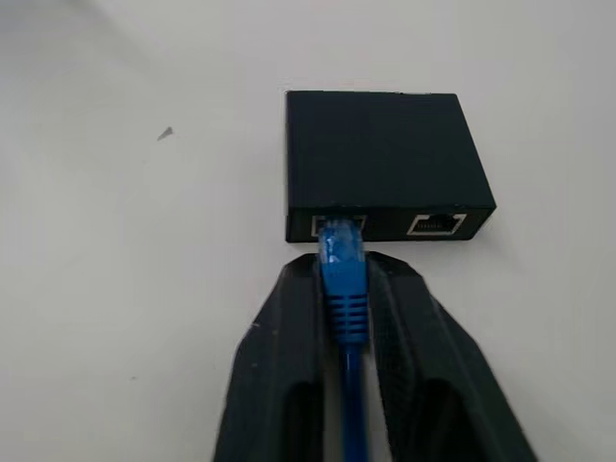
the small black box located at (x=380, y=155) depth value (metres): 0.107
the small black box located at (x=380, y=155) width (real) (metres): 0.056
